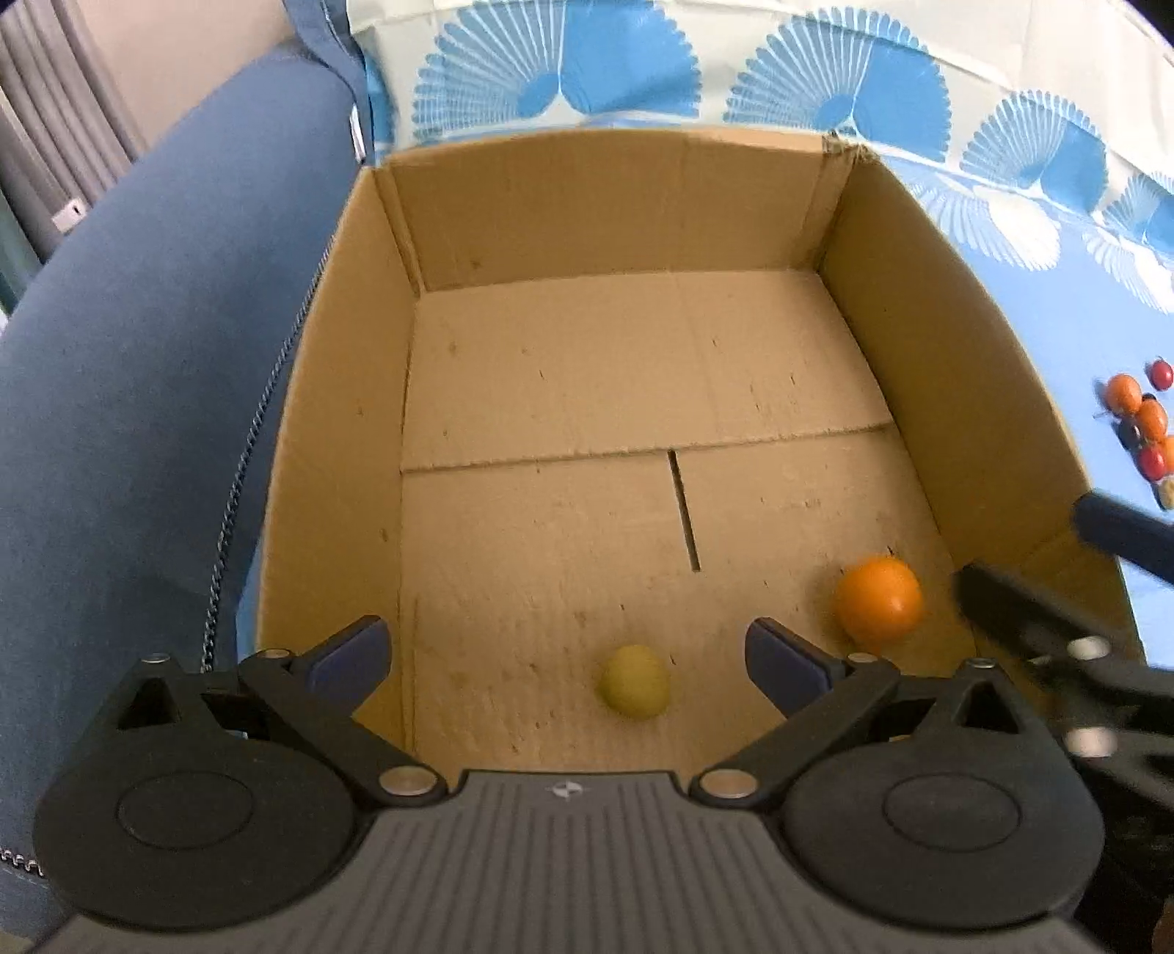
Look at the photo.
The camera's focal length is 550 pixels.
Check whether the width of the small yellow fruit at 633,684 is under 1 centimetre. no
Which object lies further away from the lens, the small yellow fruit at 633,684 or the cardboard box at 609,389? the cardboard box
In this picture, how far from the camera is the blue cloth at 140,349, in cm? 19.7 centimetres
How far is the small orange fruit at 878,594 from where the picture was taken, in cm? 19.7 centimetres
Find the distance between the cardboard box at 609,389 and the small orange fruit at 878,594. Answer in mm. 168 millimetres
